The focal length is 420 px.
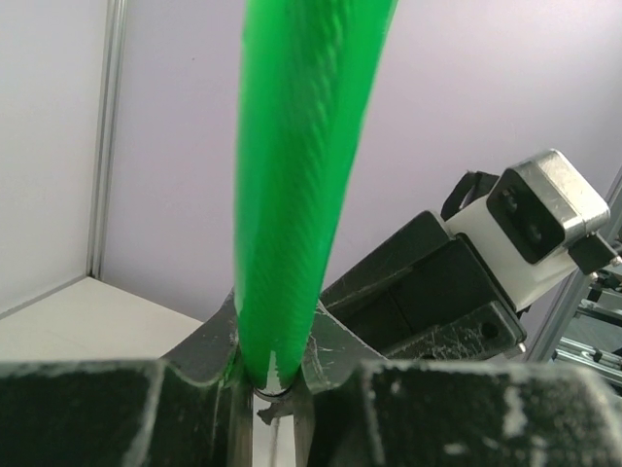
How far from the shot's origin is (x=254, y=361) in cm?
7.6

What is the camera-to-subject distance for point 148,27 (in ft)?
2.830

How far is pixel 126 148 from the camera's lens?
0.951 metres

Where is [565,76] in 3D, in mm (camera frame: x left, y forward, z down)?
(-431, 742, -267)

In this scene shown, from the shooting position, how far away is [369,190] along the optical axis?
2.819ft

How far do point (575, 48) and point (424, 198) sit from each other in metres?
0.345

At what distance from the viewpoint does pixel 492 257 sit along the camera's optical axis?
0.733ft

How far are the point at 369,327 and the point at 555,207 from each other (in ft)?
0.355

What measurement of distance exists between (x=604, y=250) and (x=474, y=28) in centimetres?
68.3

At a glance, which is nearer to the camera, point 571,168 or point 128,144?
point 571,168

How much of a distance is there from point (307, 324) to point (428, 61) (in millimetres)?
800

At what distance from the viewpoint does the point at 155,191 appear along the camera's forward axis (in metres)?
0.965

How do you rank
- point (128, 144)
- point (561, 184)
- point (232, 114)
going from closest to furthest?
point (561, 184)
point (232, 114)
point (128, 144)

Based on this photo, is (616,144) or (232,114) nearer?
(616,144)

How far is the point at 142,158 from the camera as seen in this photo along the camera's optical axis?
3.114 ft

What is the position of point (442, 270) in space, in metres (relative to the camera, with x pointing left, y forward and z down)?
(-0.068, 0.224, 0.020)

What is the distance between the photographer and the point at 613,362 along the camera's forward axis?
4.046ft

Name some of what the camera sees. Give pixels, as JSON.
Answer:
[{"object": "green cable", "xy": [302, 175]}]
